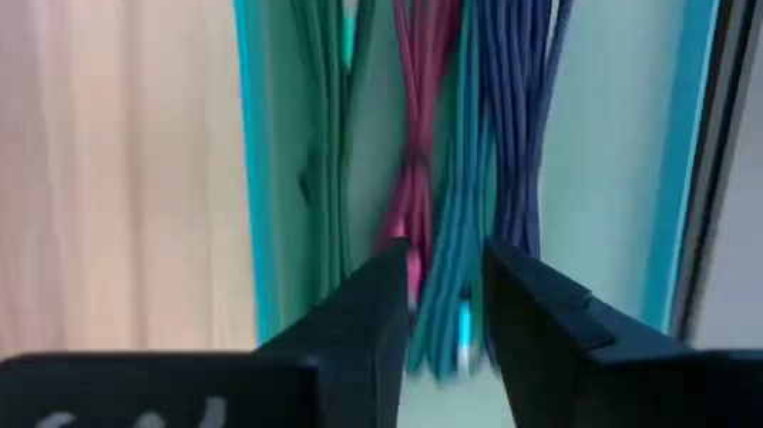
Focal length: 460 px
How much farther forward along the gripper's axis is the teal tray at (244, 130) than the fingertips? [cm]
6.0 centimeters

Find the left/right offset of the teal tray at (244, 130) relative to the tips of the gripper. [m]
Left 0.067 meters

